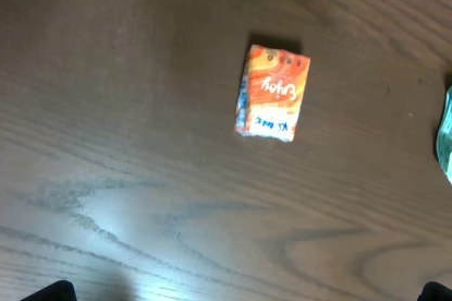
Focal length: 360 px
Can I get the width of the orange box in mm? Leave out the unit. 52
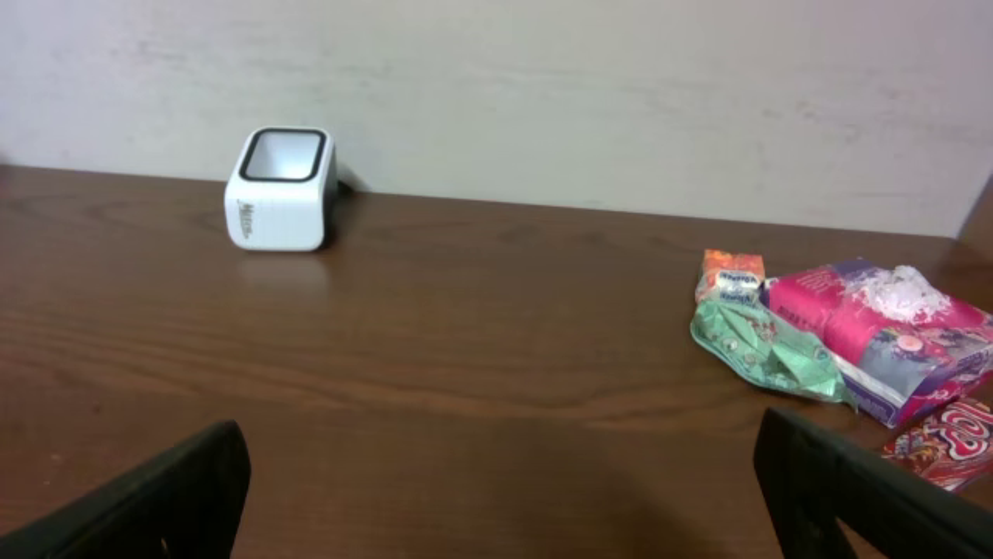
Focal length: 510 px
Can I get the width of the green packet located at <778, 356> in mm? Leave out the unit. 47
